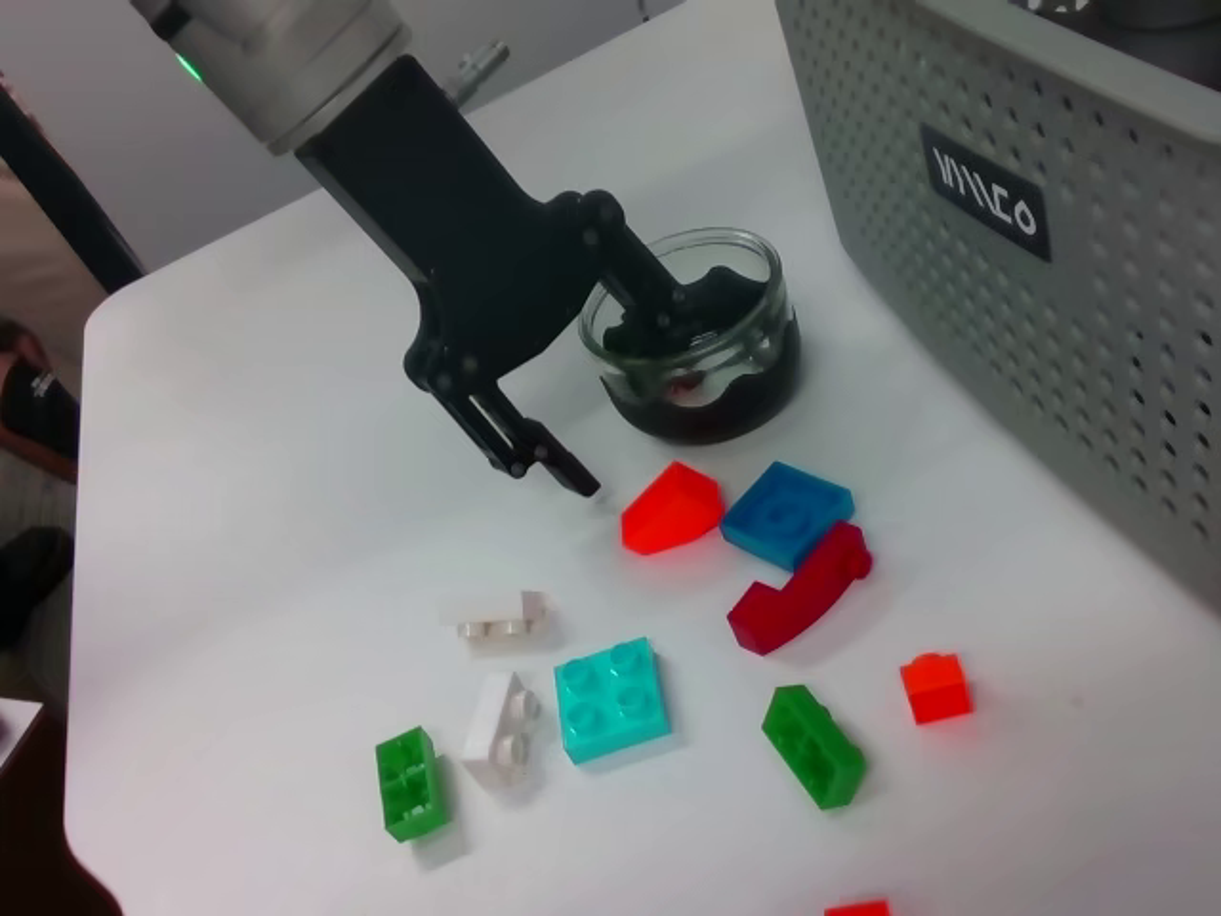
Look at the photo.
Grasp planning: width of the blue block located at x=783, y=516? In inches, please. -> about 1.3 inches
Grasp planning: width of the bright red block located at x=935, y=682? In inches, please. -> about 0.6 inches
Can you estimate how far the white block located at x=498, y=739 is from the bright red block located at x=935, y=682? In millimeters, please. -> about 130 millimeters
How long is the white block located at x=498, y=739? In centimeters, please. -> about 3.5 centimeters
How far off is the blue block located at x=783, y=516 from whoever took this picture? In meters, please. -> about 0.377 meters
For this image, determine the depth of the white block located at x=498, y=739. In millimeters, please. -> about 351 millimeters
